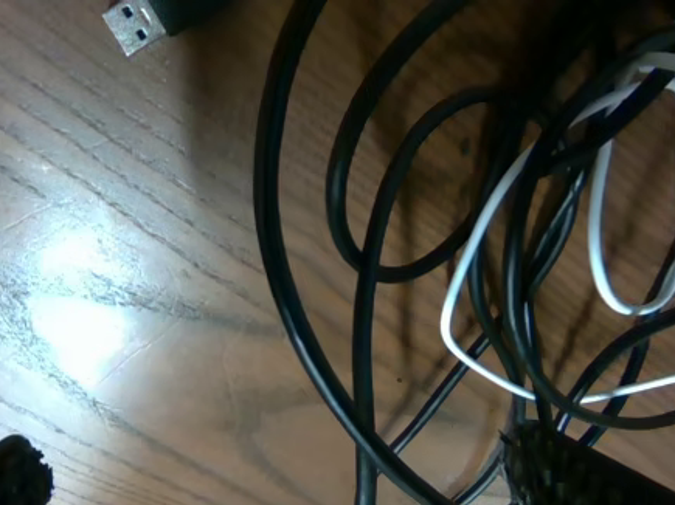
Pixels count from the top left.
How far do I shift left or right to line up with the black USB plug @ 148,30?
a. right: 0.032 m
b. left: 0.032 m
b.
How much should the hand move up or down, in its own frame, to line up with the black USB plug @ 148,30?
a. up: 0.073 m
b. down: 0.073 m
a.
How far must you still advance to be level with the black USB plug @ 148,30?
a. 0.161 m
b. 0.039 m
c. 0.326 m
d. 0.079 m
d.
